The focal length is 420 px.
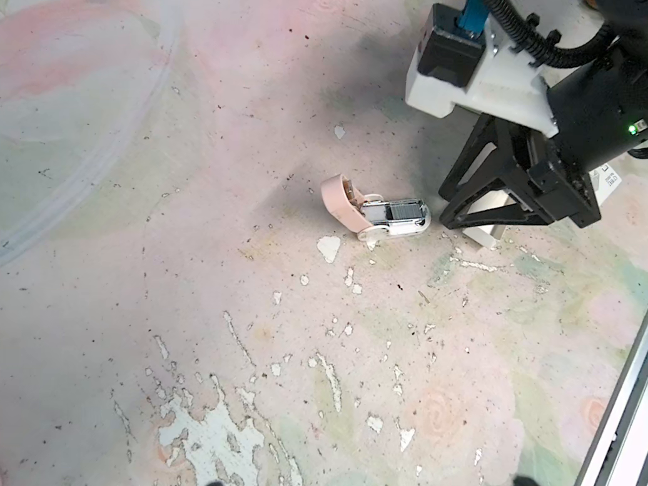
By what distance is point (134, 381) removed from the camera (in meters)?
0.286

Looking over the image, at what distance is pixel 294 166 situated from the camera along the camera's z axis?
35.0 cm

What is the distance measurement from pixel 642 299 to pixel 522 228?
0.125m

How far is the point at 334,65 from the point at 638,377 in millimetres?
365

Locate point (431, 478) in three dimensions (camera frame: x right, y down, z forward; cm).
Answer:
(7.6, 15.3, 28.3)

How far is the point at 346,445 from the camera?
0.285m

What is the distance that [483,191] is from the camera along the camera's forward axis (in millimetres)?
286

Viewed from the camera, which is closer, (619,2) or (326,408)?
(619,2)

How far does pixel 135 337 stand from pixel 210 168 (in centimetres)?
12.7

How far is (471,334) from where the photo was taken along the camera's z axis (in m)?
0.320

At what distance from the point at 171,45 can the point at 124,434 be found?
284mm

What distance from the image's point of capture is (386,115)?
37.7cm

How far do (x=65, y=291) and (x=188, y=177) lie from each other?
0.108 m

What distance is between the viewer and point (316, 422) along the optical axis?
0.288 metres

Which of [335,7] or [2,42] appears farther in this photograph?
[335,7]

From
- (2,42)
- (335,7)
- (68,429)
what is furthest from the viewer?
(335,7)

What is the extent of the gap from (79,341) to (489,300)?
0.296 metres

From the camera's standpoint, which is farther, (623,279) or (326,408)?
(623,279)

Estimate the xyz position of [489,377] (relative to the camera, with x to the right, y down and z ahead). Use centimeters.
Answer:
(12.8, 9.8, 31.0)

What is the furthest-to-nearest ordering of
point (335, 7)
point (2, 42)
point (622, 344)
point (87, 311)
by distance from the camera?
point (335, 7), point (2, 42), point (622, 344), point (87, 311)

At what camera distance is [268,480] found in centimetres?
27.4

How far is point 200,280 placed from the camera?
31.2cm

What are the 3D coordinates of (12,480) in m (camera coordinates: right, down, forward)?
(-0.180, 0.130, 0.264)
